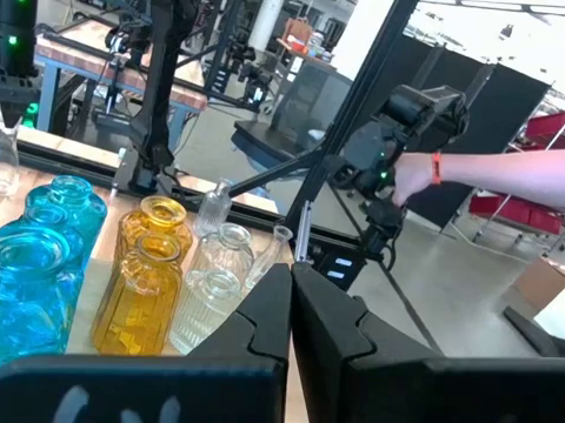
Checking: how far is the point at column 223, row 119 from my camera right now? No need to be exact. 370 cm.
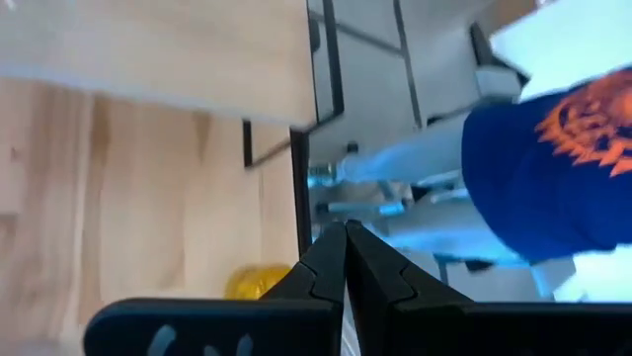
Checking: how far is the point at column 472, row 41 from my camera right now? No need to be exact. 292 cm.
